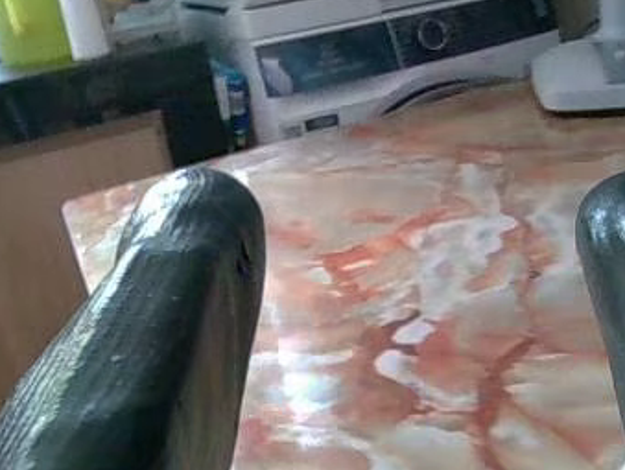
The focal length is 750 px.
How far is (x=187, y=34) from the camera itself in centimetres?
117.9

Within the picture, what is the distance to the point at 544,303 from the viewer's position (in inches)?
18.24

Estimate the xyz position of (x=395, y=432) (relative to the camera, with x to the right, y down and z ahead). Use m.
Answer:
(0.042, 0.098, 0.380)

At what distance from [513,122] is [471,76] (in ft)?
1.18

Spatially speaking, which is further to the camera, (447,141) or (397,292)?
(447,141)

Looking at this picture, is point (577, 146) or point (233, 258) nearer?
point (233, 258)

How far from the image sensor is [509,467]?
0.34m

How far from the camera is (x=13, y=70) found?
1.13 meters

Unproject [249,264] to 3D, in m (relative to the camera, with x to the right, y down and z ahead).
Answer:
(-0.008, 0.004, 0.101)

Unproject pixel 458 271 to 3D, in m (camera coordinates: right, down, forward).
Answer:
(0.102, 0.026, 0.520)

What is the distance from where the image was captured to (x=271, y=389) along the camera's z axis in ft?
1.43

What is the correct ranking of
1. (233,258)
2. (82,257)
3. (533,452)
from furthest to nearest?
(82,257), (533,452), (233,258)

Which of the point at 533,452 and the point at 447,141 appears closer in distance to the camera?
the point at 533,452

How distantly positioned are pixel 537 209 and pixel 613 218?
0.52 metres

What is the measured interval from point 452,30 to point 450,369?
85.7 cm

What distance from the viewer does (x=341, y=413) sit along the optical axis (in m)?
0.40

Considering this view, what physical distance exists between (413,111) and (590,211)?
85.2 centimetres

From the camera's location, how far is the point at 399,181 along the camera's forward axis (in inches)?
27.88

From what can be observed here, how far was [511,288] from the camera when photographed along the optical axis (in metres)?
0.49

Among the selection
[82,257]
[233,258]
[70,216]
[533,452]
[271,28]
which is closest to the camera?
[233,258]

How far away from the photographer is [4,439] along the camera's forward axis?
6.4 cm

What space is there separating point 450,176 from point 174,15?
69.5 centimetres

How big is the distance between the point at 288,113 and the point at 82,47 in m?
0.32
